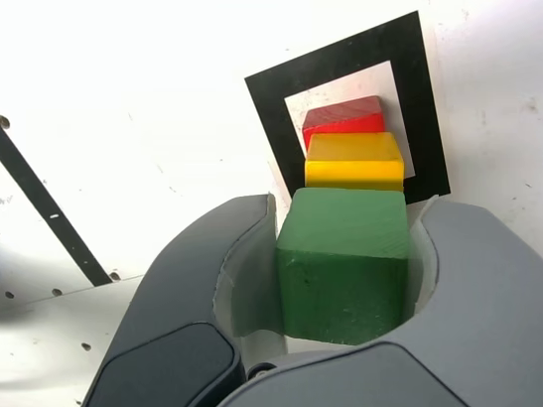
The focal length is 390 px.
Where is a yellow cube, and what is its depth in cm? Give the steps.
Position in the image: (342, 160)
Edges: (306, 161), (402, 161)
Span in pixels = 402 - 306 = 96 px
Actual span ~ 3.7 cm
Depth = focal length * actual span / span in pixels = 390 * 3.7 / 96 = 15.0 cm
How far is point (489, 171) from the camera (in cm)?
23.1
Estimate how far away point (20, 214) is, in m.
0.299
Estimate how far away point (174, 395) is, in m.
0.064
